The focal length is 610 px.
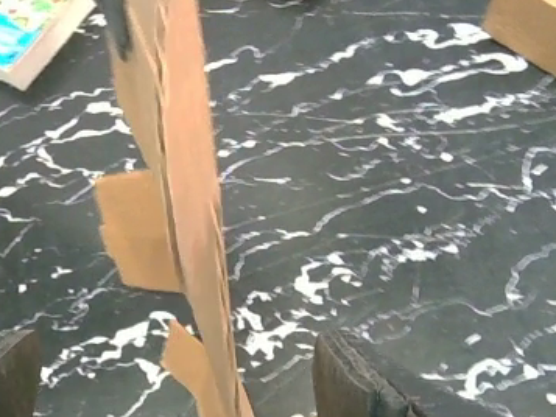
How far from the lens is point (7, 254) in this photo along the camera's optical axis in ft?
1.600

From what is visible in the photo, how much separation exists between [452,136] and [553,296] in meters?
0.142

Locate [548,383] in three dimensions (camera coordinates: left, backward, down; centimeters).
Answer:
(-17.3, -40.3, 11.3)

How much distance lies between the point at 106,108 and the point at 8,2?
0.160m

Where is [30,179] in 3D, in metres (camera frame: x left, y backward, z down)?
(0.217, -0.521, -0.026)

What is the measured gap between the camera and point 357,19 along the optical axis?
1.845 feet

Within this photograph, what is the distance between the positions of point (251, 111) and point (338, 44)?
0.097m

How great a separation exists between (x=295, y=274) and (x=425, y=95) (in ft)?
0.603

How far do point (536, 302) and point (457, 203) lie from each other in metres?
0.090

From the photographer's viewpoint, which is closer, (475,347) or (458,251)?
(475,347)

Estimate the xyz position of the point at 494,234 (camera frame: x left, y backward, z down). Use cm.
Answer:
(-15.2, -45.5, 1.9)

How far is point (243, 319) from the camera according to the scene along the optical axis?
1.447 feet

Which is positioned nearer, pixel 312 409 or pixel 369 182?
pixel 312 409

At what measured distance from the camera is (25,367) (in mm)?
129

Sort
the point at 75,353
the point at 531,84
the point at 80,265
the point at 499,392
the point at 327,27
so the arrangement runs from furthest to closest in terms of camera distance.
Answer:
1. the point at 327,27
2. the point at 531,84
3. the point at 80,265
4. the point at 75,353
5. the point at 499,392

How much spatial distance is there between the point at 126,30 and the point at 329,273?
258 mm

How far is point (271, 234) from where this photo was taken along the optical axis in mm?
472

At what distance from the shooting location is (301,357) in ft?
1.393

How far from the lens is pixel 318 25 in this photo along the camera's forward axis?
1.851 feet

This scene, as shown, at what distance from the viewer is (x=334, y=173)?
0.492 m

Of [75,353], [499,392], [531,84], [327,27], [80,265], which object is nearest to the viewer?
[499,392]

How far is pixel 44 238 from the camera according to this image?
49.1cm

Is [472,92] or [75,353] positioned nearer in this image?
[75,353]
